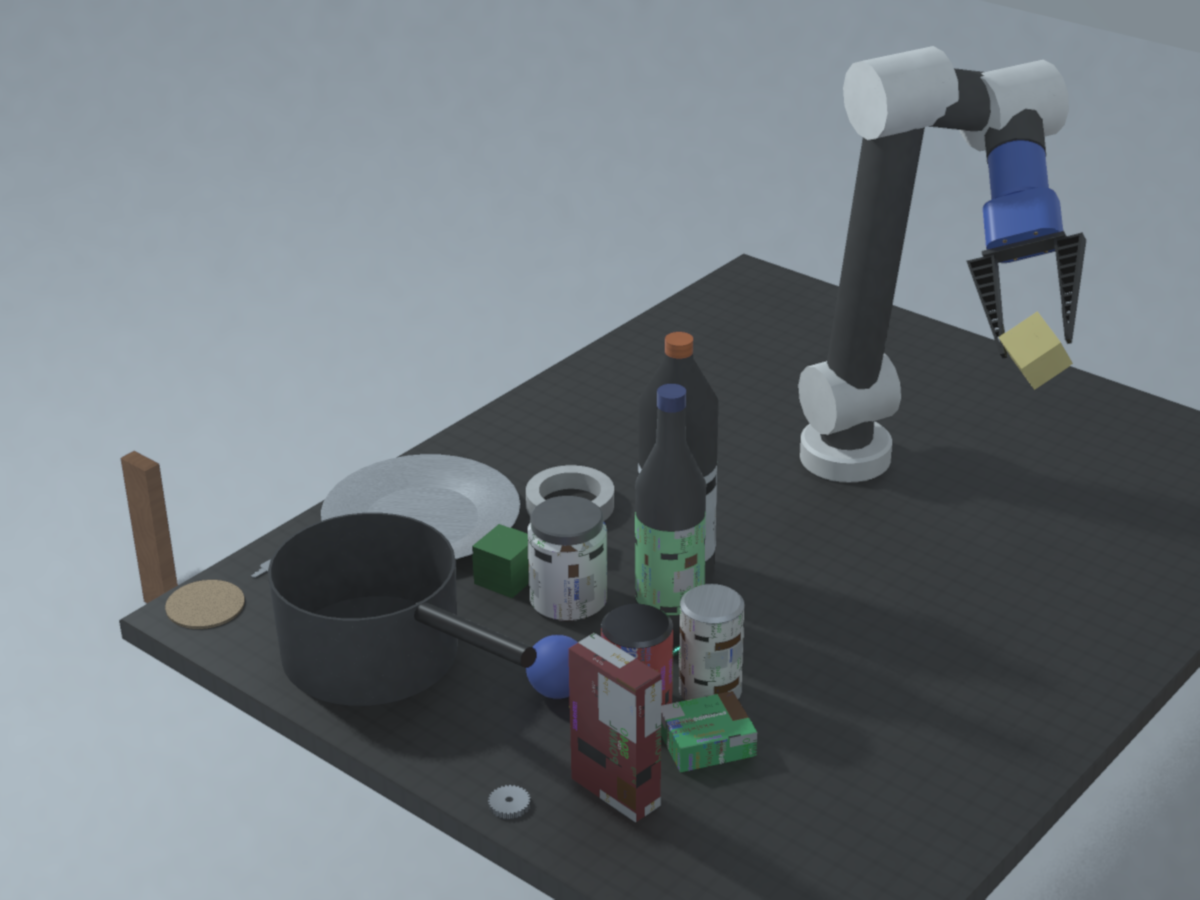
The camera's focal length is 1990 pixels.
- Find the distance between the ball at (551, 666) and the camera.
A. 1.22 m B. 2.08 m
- B.
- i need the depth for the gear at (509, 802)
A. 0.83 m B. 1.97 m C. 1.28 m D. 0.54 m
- B.
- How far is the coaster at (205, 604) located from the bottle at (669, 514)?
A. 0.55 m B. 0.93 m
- A.
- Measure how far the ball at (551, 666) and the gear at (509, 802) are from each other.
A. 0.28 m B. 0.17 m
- B.
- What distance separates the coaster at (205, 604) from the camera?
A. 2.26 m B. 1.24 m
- A.
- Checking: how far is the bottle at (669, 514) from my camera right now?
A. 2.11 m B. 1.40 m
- A.
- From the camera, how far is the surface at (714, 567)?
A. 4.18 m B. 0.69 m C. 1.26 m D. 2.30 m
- D.
